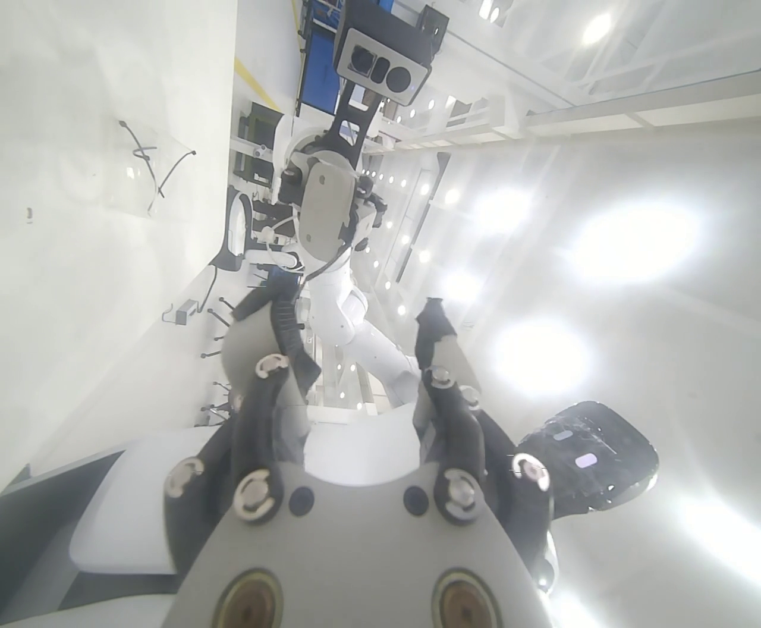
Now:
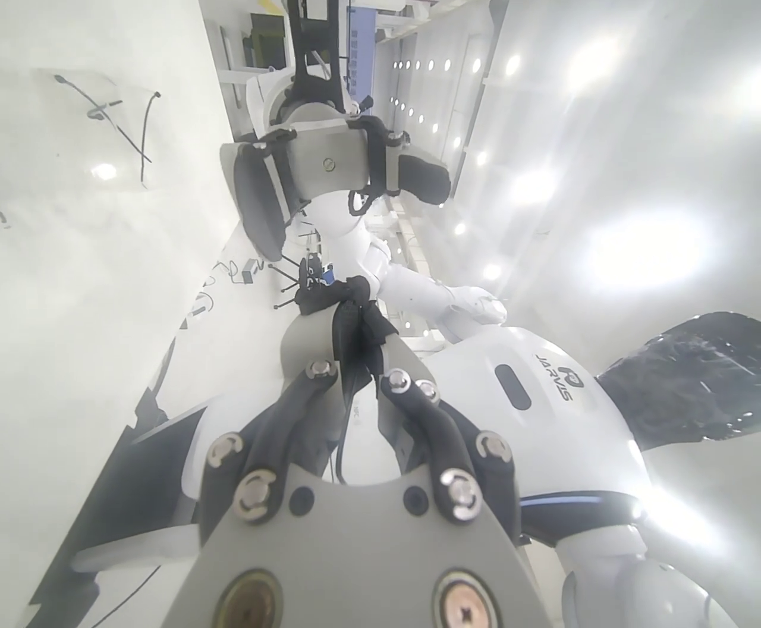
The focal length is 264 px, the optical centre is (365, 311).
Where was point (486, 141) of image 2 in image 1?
[428, 245]
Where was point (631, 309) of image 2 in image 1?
[534, 401]
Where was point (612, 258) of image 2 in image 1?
[519, 355]
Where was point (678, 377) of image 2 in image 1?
[567, 450]
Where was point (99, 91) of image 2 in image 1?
[145, 137]
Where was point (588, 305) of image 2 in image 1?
[502, 393]
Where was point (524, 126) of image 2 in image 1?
[457, 241]
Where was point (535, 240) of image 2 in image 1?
[463, 330]
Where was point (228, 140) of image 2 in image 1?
[223, 193]
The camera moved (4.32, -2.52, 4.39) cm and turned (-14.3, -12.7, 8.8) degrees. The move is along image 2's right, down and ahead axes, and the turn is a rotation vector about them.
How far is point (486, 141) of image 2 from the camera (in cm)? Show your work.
In image 1: (428, 245)
Lens distortion: small
Corrected for the turn = (428, 245) rotated by (14.3, 12.7, -8.8) degrees = (487, 143)
Parallax in y = 143 - 141 = 2 px, too small to triangulate
Depth ≈ 472.3 cm
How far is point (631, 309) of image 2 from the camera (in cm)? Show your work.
In image 1: (534, 401)
Lens distortion: small
Corrected for the turn = (534, 401) rotated by (14.3, 12.7, -8.8) degrees = (630, 307)
Parallax in y = 307 - 309 = -2 px, too small to triangulate
Depth ≈ 315.7 cm
